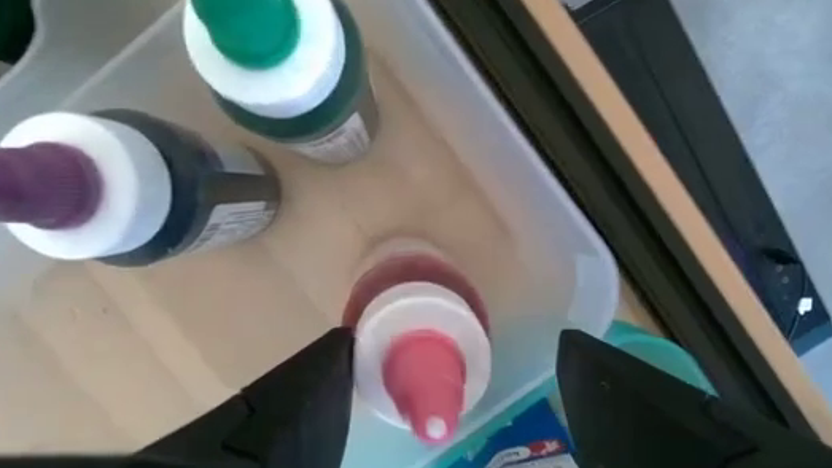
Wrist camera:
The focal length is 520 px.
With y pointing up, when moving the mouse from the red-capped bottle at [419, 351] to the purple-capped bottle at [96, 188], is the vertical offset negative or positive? positive
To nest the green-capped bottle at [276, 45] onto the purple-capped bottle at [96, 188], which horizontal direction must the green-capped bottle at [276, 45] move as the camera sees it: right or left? left
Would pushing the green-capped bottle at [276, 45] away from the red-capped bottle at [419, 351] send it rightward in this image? no
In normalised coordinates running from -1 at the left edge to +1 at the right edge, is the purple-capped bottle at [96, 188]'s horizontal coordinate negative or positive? negative
